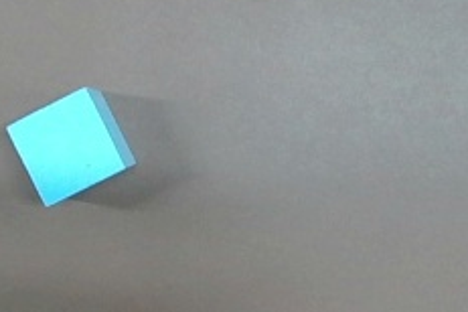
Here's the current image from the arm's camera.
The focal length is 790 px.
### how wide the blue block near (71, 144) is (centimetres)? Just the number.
6.6

